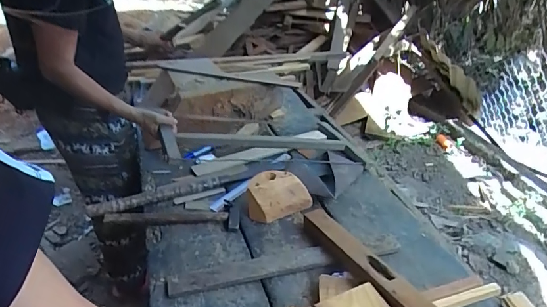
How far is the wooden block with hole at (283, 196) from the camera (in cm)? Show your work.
Opposite edges: (246, 199), (312, 199)
Actual size ≈ 16.3 cm
Apparent size = 312 − 246 = 66 px
Focal length ≈ 420 px
Depth = focal length × actual size / apparent size = 420 × 16.3 / 66 = 103.7 cm
